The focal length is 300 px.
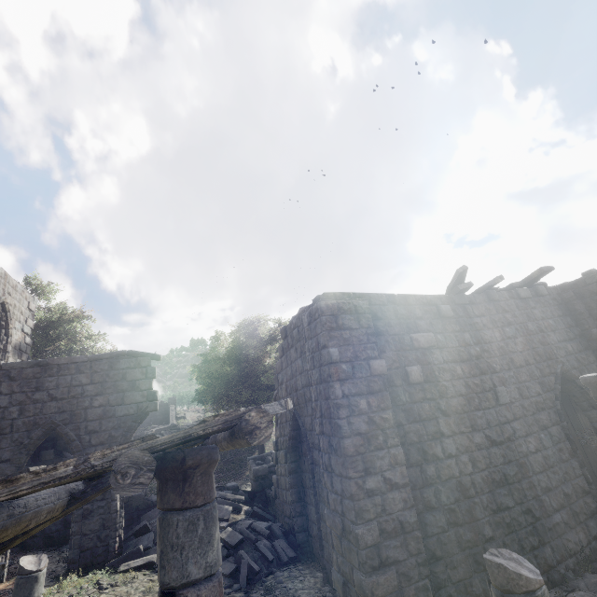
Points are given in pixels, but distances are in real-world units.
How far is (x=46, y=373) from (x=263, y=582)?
9621mm

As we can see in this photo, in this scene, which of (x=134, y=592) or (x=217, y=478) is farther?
(x=217, y=478)

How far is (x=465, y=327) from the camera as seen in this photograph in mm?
8703

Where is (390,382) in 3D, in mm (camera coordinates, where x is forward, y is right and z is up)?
(7031, 2164, -1989)

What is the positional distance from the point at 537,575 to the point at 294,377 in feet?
22.0

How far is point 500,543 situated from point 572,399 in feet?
19.1

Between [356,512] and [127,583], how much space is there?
22.5 ft

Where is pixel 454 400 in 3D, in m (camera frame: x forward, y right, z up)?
(7.47, 3.91, -2.56)

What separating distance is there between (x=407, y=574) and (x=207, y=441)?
431 cm

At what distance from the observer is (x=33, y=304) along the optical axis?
15.0m

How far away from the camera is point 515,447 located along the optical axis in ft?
24.7

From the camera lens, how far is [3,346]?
41.3ft

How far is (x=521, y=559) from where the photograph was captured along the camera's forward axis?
3600 mm

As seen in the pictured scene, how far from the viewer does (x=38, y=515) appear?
2576mm

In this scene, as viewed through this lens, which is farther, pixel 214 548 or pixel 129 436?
pixel 129 436

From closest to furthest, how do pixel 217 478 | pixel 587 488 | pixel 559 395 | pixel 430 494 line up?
pixel 430 494 < pixel 587 488 < pixel 559 395 < pixel 217 478

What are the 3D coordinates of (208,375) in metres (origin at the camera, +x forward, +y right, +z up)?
(18.83, -5.68, -4.85)

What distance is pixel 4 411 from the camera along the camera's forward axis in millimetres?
9703

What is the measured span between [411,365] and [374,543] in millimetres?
3749

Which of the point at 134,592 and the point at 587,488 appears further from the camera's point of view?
the point at 587,488

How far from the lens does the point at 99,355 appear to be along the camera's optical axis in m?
11.2

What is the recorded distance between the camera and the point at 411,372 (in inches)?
285

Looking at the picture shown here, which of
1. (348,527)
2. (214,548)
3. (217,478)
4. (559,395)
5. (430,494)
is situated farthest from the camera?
(217,478)
